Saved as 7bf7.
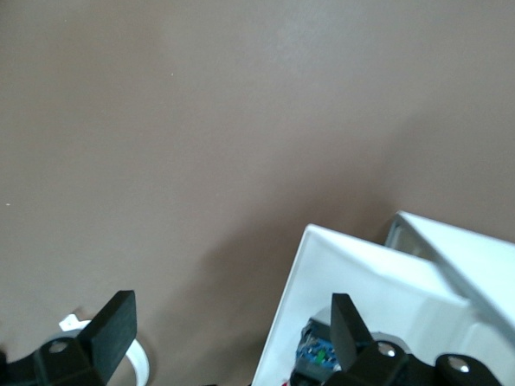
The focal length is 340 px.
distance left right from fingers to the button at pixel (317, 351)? 6.3cm right
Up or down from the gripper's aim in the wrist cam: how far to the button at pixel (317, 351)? 10.3cm down
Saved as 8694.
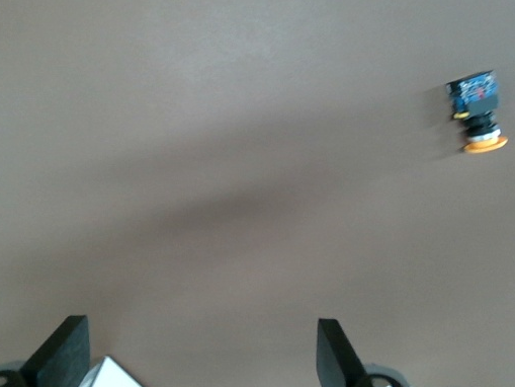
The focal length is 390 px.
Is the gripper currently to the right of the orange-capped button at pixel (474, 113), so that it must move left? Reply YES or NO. NO
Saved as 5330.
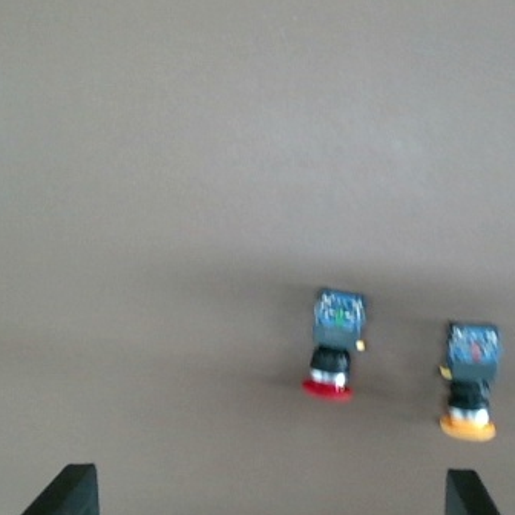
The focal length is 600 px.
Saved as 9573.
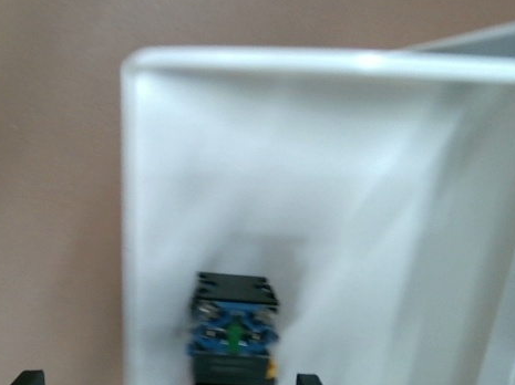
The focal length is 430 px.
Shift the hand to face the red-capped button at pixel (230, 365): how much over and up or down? 2.2cm right and 0.4cm up
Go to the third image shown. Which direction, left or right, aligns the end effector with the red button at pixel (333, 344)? right
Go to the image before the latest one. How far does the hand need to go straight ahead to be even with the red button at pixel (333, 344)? approx. 25.8cm
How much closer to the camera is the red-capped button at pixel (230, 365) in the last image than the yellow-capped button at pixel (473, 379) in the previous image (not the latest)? 24.5cm
